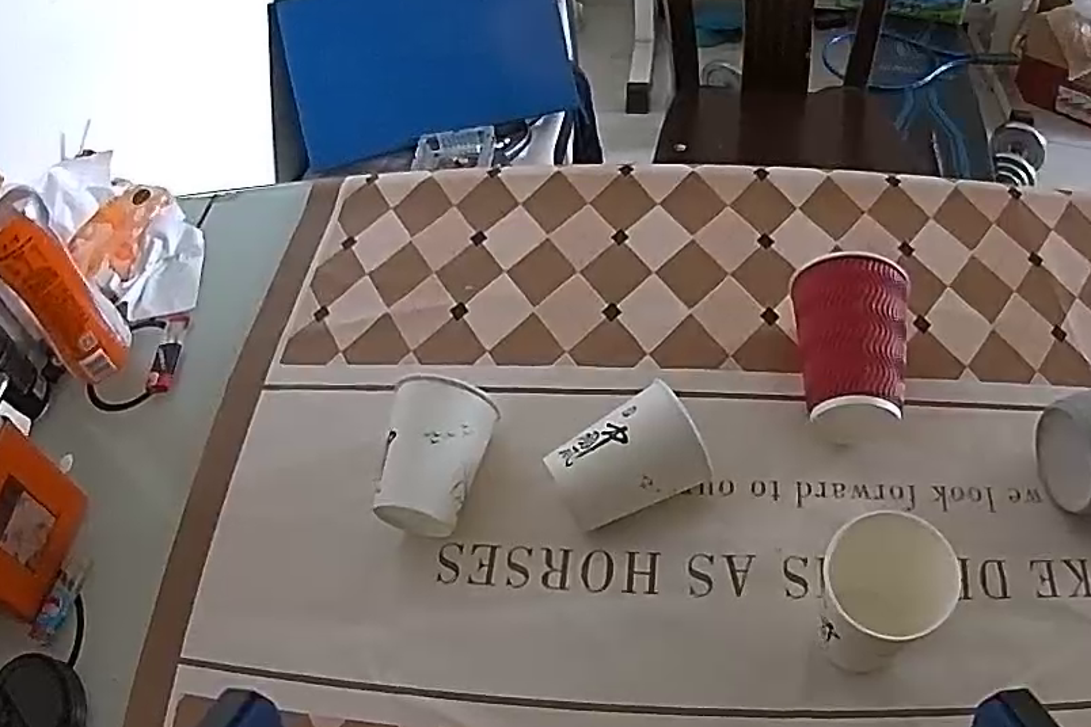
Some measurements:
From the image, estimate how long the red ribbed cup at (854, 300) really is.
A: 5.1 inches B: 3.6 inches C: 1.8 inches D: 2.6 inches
A: 5.1 inches
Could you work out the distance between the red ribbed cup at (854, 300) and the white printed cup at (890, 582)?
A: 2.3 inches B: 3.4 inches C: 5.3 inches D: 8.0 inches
D: 8.0 inches
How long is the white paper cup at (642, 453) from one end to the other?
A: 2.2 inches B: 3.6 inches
B: 3.6 inches
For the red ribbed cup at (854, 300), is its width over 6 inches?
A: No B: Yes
A: No
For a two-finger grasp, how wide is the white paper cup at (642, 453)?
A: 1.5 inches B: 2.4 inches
B: 2.4 inches
